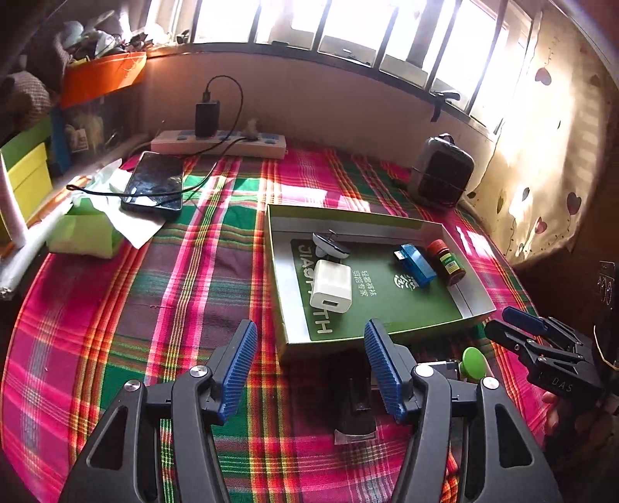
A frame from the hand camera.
1. A robot computes the horizontal offset from the white USB charger block at (332, 292) to the smartphone in image pixels, with x increasing rightward. Is that offset positive or negative?
Options: positive | negative
negative
2. Which piece, left or right, would the white power strip land in if the picture were sliced top to bottom at a point between the white power strip and the white USB charger block at (332, 292)?
Options: left | right
left
3. If someone wrongly assumed the white USB charger block at (332, 292) and the white power strip were equally far from the camera, would they overestimate or underestimate how big the white USB charger block at (332, 292) is compared with the white power strip?
Options: overestimate | underestimate
overestimate
